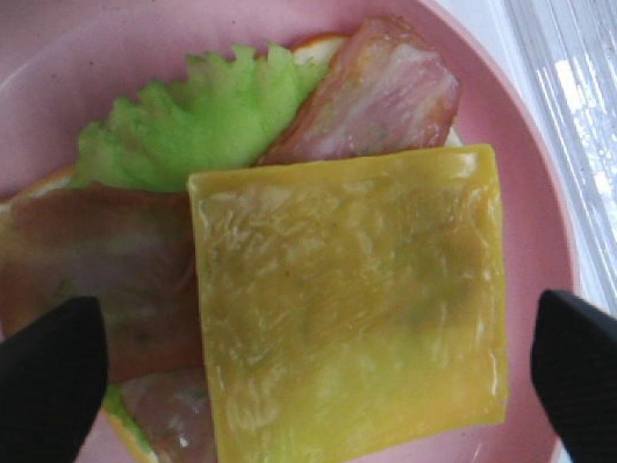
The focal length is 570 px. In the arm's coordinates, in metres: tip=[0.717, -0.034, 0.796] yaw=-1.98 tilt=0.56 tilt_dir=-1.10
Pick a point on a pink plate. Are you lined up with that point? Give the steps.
Pink plate: at (101, 12)
Spot straight below the gripper: (281, 316)
Offset right in the picture ≈ -0.043 m
Offset up in the picture ≈ 0.078 m
Picture right, in the arm's axes = (cos(yaw), sin(yaw)) = (cos(-1.98), sin(-1.98)) = (-0.398, -0.917)
Picture up, in the arm's axes = (-sin(yaw), cos(yaw)) = (0.917, -0.398)
Move = offset right × picture right + offset up × picture up = -0.043 × (-0.398, -0.917) + 0.078 × (0.917, -0.398) = (0.089, 0.008) m
Goal = tip + move = (0.717, -0.034) + (0.089, 0.008) = (0.806, -0.026) m
Length of the move = √(0.089² + 0.008²) = 0.089 m
Lined up (within 0.02 m)? 0.089 ≥ 0.02, so no
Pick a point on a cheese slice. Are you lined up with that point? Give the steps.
Cheese slice: at (351, 284)
Spot straight below the gripper: (281, 316)
Offset right in the picture ≈ 0.019 m
Offset up in the picture ≈ 0.007 m
Picture right, in the arm's axes = (cos(yaw), sin(yaw)) = (cos(-1.98), sin(-1.98)) = (-0.398, -0.917)
Picture up, in the arm's axes = (-sin(yaw), cos(yaw)) = (0.917, -0.398)
Move = offset right × picture right + offset up × picture up = 0.019 × (-0.398, -0.917) + 0.007 × (0.917, -0.398) = (-0.001, -0.020) m
Goal = tip + move = (0.717, -0.034) + (-0.001, -0.020) = (0.716, -0.054) m
Length of the move = √((-0.001)² + (-0.020)²) = 0.02002 m
Lined up (within 0.02 m)? 0.02002 ≥ 0.02, so no
